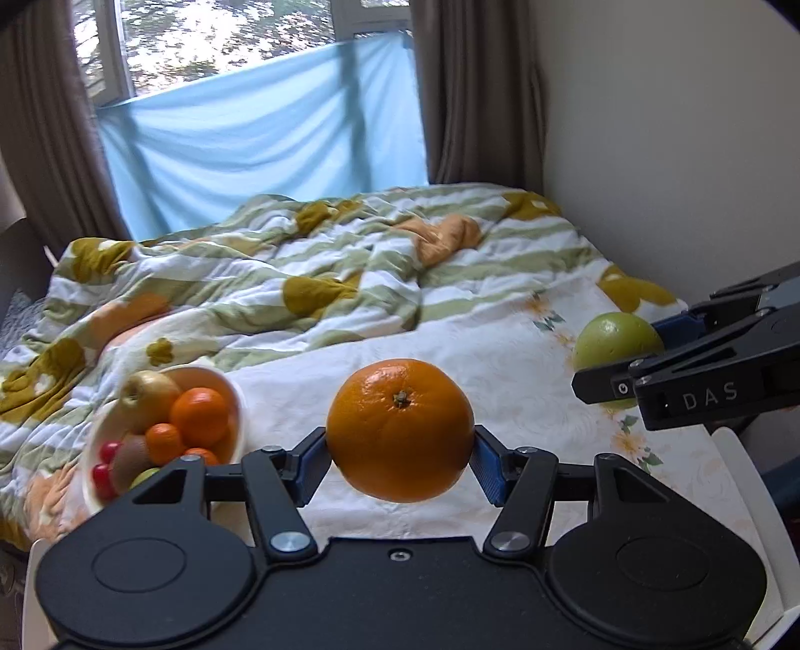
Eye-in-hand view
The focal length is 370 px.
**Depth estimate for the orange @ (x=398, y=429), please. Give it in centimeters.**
11.8 centimeters

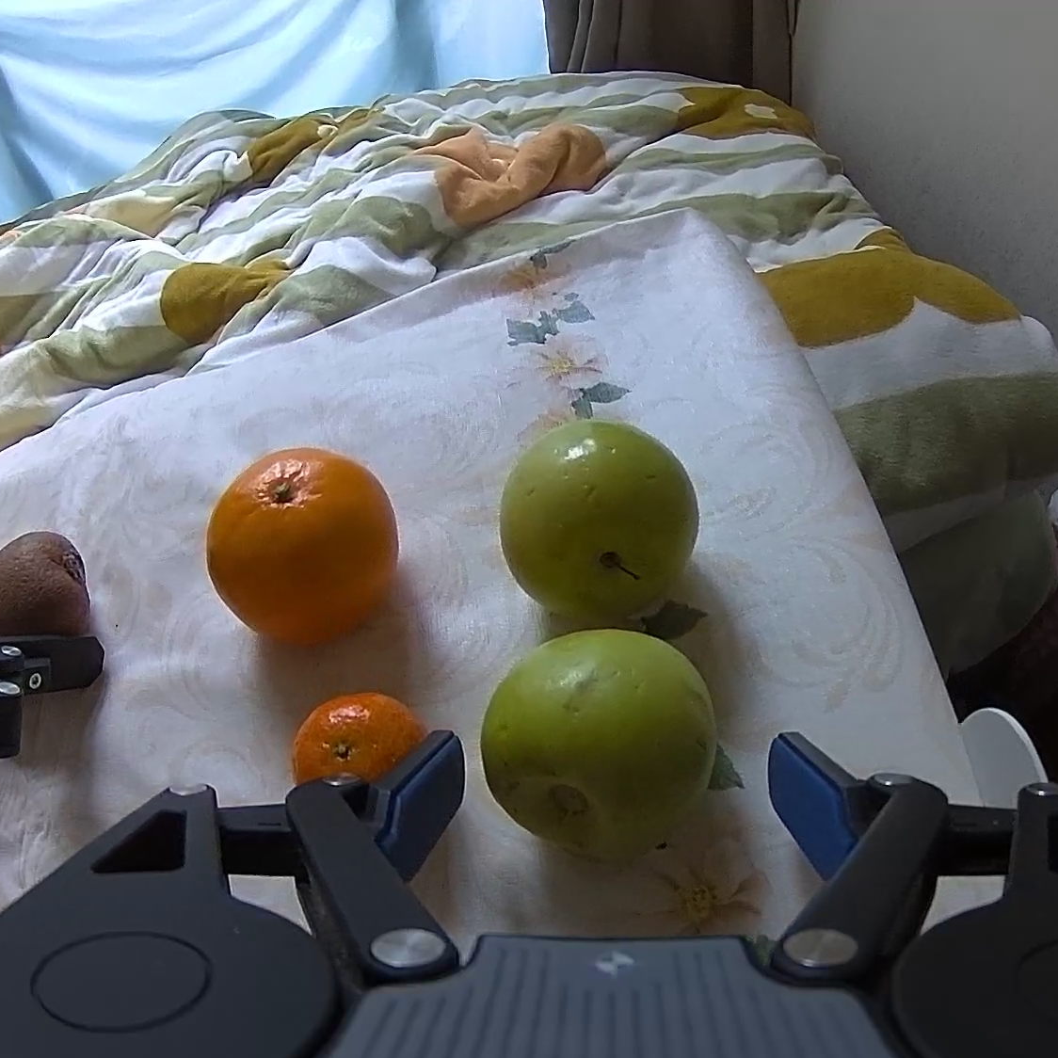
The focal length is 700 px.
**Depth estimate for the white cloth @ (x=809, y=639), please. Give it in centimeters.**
18.4 centimeters

